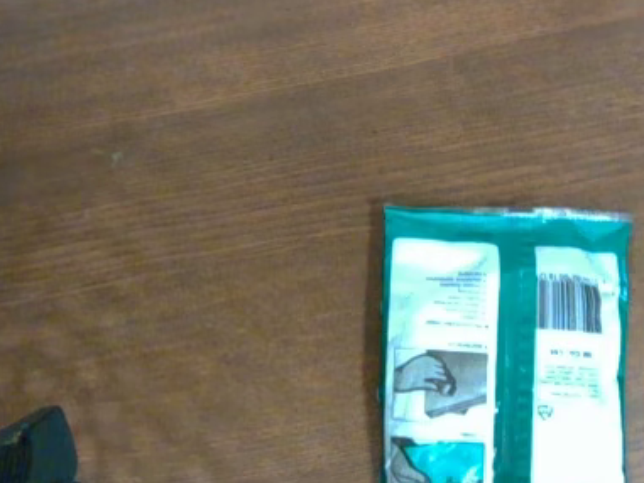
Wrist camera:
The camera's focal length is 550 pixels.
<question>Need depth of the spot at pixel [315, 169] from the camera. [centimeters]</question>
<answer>35</answer>
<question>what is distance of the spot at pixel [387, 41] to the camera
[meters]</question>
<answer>0.36</answer>
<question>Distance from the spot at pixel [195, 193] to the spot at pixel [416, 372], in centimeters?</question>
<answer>18</answer>
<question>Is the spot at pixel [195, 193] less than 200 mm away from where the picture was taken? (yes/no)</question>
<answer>No.</answer>
